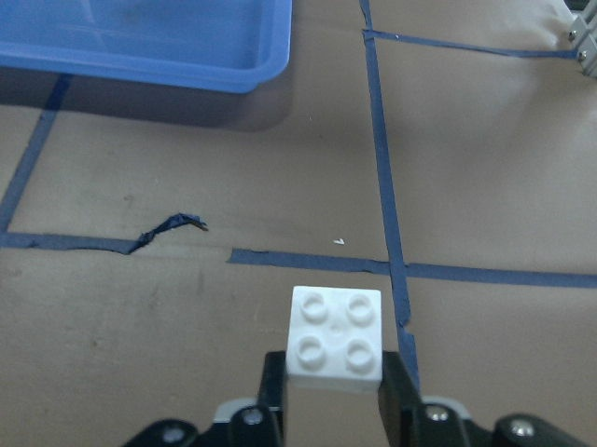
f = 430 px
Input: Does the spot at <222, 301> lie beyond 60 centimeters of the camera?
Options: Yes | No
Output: No
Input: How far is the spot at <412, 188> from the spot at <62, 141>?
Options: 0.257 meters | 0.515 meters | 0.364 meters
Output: 0.257 meters
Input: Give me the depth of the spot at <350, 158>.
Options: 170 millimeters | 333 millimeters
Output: 333 millimeters
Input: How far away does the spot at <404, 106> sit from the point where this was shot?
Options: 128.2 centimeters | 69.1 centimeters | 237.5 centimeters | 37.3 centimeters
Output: 37.3 centimeters
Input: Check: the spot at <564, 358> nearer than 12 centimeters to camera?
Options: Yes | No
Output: No
